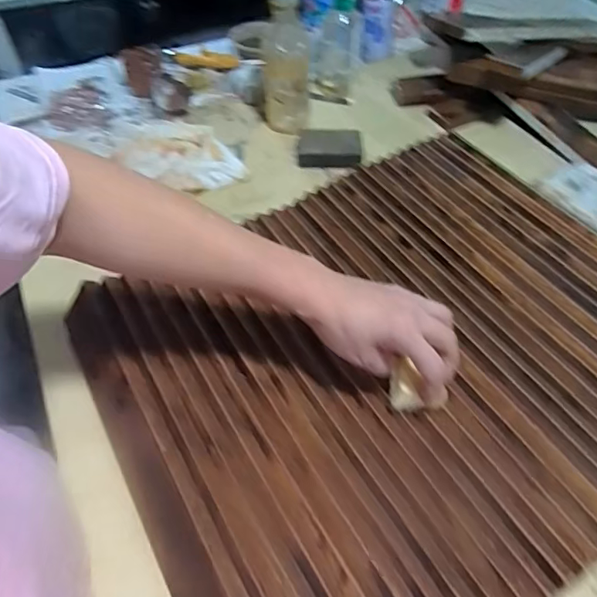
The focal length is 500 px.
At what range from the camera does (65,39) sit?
126.5 centimetres

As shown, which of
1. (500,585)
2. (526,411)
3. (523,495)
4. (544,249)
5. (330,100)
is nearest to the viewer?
(500,585)

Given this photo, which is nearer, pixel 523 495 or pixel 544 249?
pixel 523 495

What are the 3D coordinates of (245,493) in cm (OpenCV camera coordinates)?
(-4.2, 15.6, 41.0)

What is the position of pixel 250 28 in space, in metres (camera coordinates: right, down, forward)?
(-0.100, -0.576, 1.043)

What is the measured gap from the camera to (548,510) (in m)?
0.400

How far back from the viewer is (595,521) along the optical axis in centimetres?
39.5

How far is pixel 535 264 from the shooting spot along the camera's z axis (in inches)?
22.32

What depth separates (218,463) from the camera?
0.425m

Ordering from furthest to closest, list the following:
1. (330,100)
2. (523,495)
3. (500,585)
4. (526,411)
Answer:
(330,100) → (526,411) → (523,495) → (500,585)

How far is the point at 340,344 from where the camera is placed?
41.2 cm

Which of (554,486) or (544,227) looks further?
(544,227)

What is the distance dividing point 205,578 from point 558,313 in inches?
16.63

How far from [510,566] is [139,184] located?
15.34 inches

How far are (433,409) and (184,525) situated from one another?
24.1 centimetres

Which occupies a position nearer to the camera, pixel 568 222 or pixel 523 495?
pixel 523 495

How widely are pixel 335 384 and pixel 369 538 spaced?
0.431 ft

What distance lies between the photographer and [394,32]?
1.036 metres

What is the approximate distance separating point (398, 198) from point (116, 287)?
359mm

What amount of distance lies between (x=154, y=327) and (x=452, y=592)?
1.127 ft

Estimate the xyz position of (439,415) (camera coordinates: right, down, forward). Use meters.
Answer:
(0.127, 0.104, 0.449)

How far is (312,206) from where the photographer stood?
2.074 feet

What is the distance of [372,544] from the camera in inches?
15.16
